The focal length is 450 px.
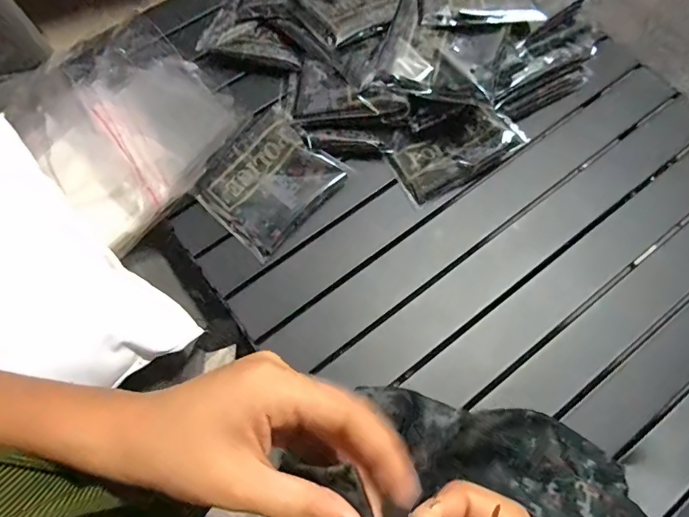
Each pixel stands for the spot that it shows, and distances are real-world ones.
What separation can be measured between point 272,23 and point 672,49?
3.598 feet

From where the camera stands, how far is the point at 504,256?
0.481 m

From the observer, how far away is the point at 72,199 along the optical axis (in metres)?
0.501

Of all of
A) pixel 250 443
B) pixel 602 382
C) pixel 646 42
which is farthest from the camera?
pixel 646 42

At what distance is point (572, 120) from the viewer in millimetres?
558

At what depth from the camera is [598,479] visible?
39.5cm

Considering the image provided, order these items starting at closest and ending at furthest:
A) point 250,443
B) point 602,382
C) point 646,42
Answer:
point 250,443 → point 602,382 → point 646,42

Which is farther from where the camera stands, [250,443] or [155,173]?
[155,173]

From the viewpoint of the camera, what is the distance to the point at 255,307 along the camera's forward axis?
1.558 ft

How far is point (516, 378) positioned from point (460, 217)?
0.177 m

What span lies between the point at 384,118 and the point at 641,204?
0.302 m

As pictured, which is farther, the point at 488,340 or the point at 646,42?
the point at 646,42

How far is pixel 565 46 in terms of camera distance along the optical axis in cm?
52.0

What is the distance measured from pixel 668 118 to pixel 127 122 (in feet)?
2.087

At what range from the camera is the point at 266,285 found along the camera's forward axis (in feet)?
1.584

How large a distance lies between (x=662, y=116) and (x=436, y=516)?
1.918 ft

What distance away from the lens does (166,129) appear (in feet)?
1.635

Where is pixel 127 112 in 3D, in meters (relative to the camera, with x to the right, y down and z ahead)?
(-0.246, -0.164, 0.515)

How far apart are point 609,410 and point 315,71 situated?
472 millimetres

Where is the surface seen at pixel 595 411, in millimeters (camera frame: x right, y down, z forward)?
(241, 147, 432)

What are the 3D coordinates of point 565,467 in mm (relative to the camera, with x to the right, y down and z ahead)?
(196, 186, 397)

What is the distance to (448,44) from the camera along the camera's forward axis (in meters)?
0.497

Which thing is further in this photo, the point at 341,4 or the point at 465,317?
the point at 341,4
